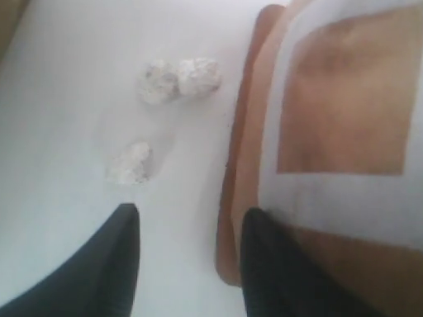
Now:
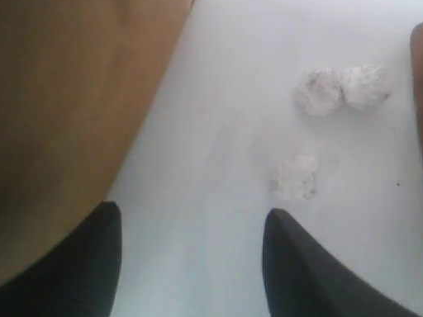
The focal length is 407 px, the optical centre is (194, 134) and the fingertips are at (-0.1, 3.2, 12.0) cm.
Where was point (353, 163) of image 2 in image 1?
[182, 148]
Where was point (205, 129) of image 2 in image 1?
[47, 118]
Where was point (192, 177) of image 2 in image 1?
[33, 168]
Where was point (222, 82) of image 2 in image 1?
[65, 70]
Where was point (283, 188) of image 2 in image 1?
[115, 174]
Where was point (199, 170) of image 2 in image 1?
[40, 160]
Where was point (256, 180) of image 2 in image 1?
[94, 168]
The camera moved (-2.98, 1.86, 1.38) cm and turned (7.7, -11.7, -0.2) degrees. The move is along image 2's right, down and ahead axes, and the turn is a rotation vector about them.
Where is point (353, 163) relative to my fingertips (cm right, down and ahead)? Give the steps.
In image 1: (182, 148)
Lens distortion: small
Corrected for the turn = (182, 148) rotated by (-7.7, 11.7, 0.2) degrees = (266, 204)
Shift in x = 266 - 353 = -87 px
Pixels from centre = 266 - 194 = 72 px
Depth = (focal length · move right - pixels from centre · move ahead) / shift = (407 · (-2.98) - 72 · 1.38) / (-87) = (-1212.86 - 99.36) / (-87) = -1312.22 / (-87) = 15.1 cm
Right of the camera = (x - centre x) · depth / focal length = (353 - 194) · 15.1 / 407 = 5.9 cm
Down from the camera = (y - centre y) · depth / focal length = (163 - 134) · 15.1 / 407 = 1.1 cm
From the fingertips = (right, down, depth) - fingertips = (5.9, 1.1, 15.1) - (-0.1, 3.2, 12.0) = (6.0, -2.1, 3.1) cm
If I closed now, would that point be between the fingertips? no
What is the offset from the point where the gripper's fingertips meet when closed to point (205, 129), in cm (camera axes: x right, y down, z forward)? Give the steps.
In image 1: (47, 118)
Lens distortion: small
Corrected for the turn = (47, 118) rotated by (-7.7, 11.7, 0.2) degrees = (135, 172)
Shift in x = 135 - 205 = -70 px
Pixels from centre = 135 - 194 = -59 px
Depth = (focal length · move right - pixels from centre · move ahead) / shift = (407 · (-2.98) - (-59) · 1.38) / (-70) = (-1212.86 - (-81.42)) / (-70) = -1131.44 / (-70) = 16.2 cm
Right of the camera = (x - centre x) · depth / focal length = (205 - 194) · 16.2 / 407 = 0.4 cm
Down from the camera = (y - centre y) · depth / focal length = (129 - 134) · 16.2 / 407 = -0.2 cm
From the fingertips = (right, down, depth) - fingertips = (0.4, -0.2, 16.2) - (-0.1, 3.2, 12.0) = (0.5, -3.4, 4.2) cm
If I closed now, would that point be between the fingertips? no
